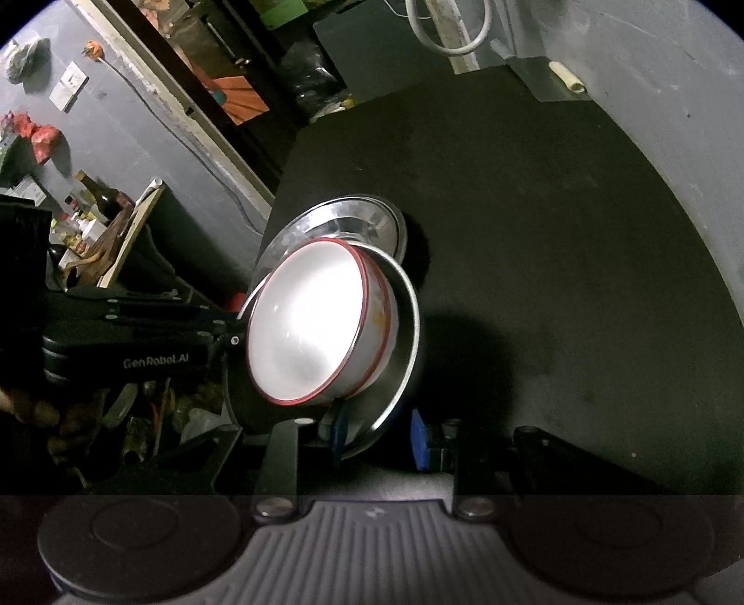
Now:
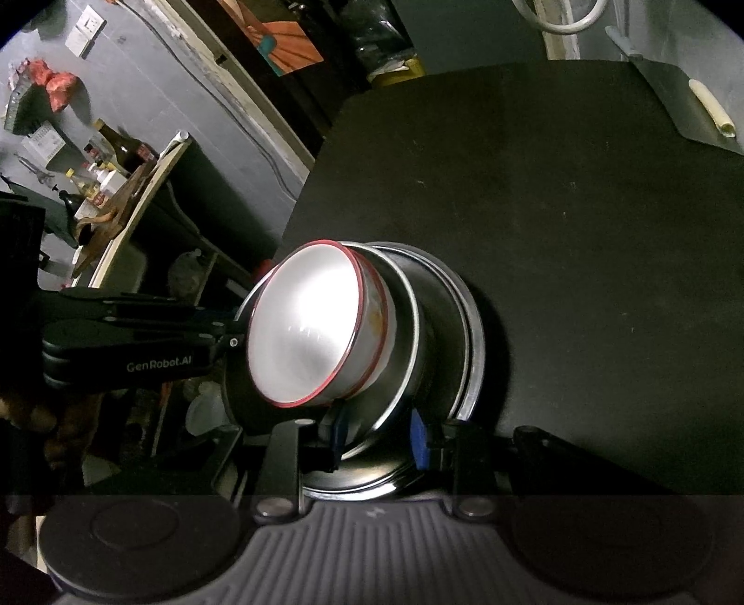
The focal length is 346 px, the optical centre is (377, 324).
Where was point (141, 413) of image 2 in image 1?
[135, 441]
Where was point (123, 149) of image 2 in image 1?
[104, 198]
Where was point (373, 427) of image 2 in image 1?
moved
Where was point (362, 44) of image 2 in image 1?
[302, 91]
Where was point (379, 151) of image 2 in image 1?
[326, 160]
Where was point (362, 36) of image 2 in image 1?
[301, 84]
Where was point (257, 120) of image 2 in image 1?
[222, 163]
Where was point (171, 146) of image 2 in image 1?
[147, 192]
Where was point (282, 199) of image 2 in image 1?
[247, 235]
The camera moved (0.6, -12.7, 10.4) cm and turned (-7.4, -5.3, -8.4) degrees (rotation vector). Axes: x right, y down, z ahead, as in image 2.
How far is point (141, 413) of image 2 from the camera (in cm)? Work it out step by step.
Same point in image 1: (135, 441)
Lens distortion: too large to triangulate
Depth by eye ≈ 84.1 cm
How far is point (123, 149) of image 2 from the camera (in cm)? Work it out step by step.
Same point in image 1: (104, 198)
Lens distortion: too large to triangulate
Depth by eye ≈ 75.4 cm
